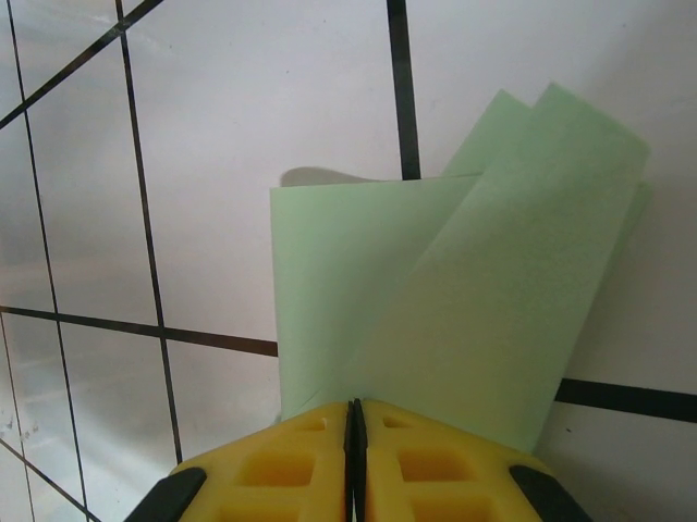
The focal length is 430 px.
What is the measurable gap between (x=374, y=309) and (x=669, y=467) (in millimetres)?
53

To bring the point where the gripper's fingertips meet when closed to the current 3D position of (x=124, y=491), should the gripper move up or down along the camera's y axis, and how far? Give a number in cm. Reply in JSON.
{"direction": "down", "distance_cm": 6.2}

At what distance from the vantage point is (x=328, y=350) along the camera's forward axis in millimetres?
97

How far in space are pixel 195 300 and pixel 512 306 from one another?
94 mm

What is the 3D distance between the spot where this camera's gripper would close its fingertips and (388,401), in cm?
1.0

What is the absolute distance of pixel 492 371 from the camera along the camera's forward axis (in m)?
0.073

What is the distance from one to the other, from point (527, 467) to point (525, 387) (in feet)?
0.041

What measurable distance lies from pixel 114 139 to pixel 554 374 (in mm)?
152

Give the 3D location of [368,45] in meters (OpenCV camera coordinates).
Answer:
(0.004, -0.042, 0.082)

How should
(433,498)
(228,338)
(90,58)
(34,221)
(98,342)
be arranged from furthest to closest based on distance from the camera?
(34,221) → (98,342) → (90,58) → (228,338) → (433,498)

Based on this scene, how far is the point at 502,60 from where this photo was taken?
0.221ft

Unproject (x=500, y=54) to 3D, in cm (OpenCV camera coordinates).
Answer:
(2.4, -3.3, 6.7)

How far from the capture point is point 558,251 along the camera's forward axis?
6.4cm

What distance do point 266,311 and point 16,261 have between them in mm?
204

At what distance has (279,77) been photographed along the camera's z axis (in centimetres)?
9.7

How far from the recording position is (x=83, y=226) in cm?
17.3

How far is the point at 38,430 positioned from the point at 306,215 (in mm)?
253

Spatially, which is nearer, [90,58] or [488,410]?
[488,410]

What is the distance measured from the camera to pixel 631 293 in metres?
0.061

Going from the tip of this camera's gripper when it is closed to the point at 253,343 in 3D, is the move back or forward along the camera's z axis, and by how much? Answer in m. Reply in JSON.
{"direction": "forward", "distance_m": 0.022}

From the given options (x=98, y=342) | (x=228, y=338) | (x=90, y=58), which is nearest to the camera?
(x=228, y=338)

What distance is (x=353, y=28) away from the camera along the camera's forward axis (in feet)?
0.273

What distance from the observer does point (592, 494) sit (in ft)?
0.220

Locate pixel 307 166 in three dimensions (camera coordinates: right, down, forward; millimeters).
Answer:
(-9, -22, 95)

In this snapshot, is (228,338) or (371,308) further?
(228,338)

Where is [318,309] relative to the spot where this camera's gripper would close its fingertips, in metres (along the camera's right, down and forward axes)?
(-0.009, -0.025, 0.004)
